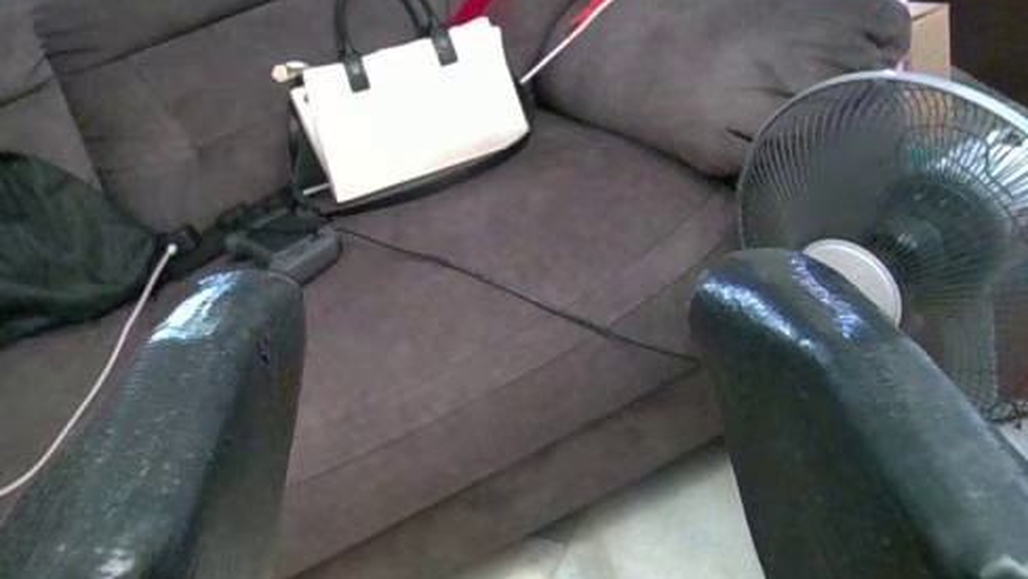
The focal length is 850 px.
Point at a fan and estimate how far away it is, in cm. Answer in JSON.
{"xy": [917, 186], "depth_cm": 70.1}
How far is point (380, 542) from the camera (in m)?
0.96
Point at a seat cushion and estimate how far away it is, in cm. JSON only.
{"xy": [441, 377], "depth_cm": 89.0}
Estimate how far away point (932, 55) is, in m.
1.21
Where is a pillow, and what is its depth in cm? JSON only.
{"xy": [694, 55], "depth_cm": 97.7}
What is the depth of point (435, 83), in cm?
115.1
